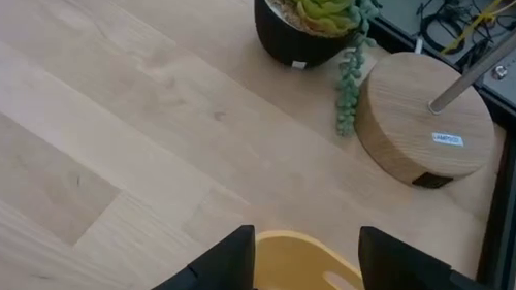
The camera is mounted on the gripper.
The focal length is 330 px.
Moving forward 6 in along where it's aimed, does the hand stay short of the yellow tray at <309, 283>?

No.

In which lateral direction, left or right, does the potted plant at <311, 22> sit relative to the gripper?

right

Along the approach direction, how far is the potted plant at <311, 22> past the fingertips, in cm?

19.3 cm forward.

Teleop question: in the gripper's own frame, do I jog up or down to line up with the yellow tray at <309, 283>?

Down.

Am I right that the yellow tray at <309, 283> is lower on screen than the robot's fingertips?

Yes.

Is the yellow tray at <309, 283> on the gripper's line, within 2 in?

No.

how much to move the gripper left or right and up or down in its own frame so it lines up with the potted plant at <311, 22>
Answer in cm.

1.6 cm right, 7.9 cm up.

